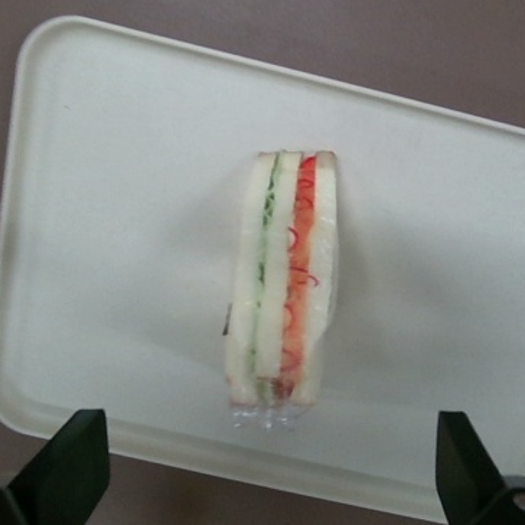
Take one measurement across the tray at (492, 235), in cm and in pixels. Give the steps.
True size: about 26.9 cm
Edge pixels: (248, 481), (348, 85)
Size in pixels = sqrt((348 - 248)^2 + (481 - 85)^2) = 408 px
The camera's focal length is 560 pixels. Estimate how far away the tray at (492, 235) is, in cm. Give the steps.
Distance = focal length * true size / size in pixels = 560 * 26.9 / 408 = 36.9 cm
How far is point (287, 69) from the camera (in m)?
0.319
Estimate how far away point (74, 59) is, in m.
0.321
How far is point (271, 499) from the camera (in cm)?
38.9
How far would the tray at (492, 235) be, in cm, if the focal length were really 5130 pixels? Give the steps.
Distance = focal length * true size / size in pixels = 5130 * 26.9 / 408 = 338.2 cm
